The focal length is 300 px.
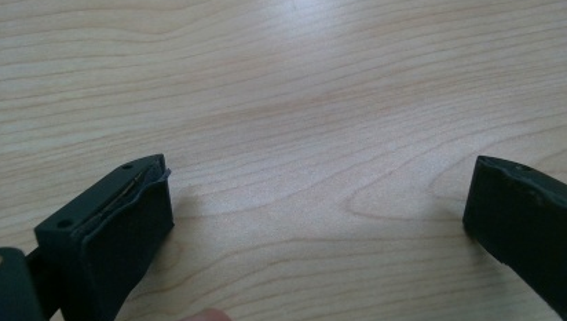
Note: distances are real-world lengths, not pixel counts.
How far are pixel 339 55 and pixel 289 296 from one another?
9.4 cm

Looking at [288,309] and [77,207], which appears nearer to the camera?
[77,207]

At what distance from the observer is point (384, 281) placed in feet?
0.29

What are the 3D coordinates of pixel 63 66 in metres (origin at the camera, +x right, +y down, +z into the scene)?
(-0.092, -0.039, 0.125)

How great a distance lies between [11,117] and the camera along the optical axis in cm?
11.6

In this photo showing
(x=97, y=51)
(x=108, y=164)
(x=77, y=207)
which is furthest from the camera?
(x=97, y=51)

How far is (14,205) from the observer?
0.10 meters

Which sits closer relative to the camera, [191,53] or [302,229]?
[302,229]

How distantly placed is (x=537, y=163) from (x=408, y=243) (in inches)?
2.25

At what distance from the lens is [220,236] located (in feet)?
0.32

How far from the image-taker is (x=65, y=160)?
10.8cm

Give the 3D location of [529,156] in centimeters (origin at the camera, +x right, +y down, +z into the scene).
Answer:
(8.8, -0.1, 10.5)

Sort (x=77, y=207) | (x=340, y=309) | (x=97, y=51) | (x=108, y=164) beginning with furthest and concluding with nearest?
1. (x=97, y=51)
2. (x=108, y=164)
3. (x=340, y=309)
4. (x=77, y=207)

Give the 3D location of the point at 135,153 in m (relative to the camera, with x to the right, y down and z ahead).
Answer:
(-0.053, -0.002, 0.108)

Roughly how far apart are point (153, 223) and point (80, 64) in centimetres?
9.1

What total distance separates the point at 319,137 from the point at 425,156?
3.8cm

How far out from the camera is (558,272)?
6.0 centimetres

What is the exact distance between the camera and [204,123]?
0.11 m

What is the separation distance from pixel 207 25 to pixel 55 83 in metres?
0.07

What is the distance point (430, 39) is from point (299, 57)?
0.189 feet

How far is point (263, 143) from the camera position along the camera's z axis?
109 mm

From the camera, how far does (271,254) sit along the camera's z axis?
3.67 inches
